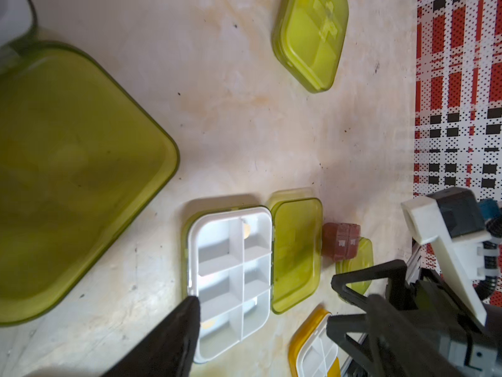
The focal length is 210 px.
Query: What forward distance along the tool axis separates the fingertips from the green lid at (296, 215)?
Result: 108 mm
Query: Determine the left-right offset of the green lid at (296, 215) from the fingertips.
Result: 15 mm right
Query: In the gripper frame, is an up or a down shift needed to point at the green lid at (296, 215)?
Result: down
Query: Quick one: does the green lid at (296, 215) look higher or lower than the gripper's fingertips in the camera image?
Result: higher
